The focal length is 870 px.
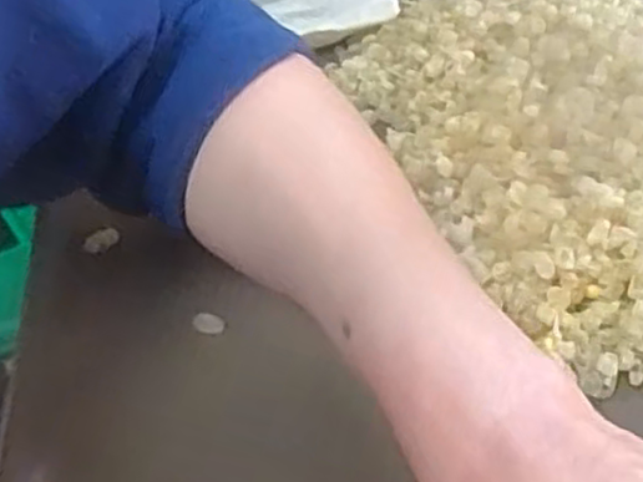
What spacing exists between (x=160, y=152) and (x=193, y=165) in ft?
0.045

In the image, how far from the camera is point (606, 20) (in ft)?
1.296

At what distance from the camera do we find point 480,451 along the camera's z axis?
0.199m

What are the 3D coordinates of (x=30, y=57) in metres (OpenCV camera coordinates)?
(-0.081, -0.053, 0.265)

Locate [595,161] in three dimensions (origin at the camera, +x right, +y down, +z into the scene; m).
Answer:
(0.112, -0.032, 0.339)

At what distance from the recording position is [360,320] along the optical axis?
0.235 metres

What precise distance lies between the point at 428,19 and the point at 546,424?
0.275 m

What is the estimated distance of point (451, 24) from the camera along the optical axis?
411 millimetres

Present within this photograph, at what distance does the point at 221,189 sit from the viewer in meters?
0.284

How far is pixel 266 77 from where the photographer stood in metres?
0.296

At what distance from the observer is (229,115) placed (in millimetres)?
288

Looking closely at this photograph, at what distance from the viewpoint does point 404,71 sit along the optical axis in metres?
0.412

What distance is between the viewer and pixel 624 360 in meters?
0.284

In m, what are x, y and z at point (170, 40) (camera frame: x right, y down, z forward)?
(-0.048, -0.067, 0.298)
